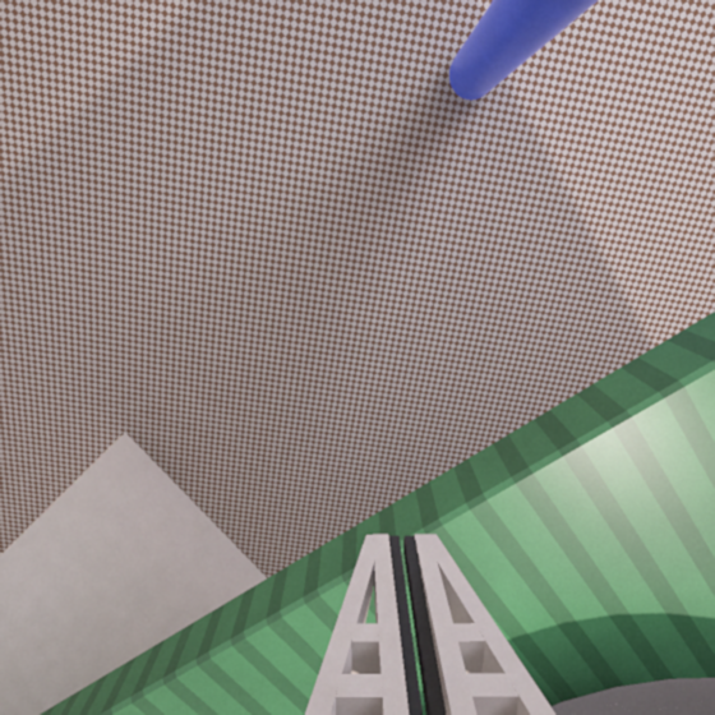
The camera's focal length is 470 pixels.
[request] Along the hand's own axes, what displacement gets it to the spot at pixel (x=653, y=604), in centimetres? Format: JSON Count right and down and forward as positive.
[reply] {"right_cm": 11.4, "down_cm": 8.7, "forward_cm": 6.8}
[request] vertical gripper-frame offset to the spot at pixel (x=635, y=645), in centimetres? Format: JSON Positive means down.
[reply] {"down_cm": 11.0}
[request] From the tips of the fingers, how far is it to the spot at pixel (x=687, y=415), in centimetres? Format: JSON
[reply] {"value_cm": 12.8}
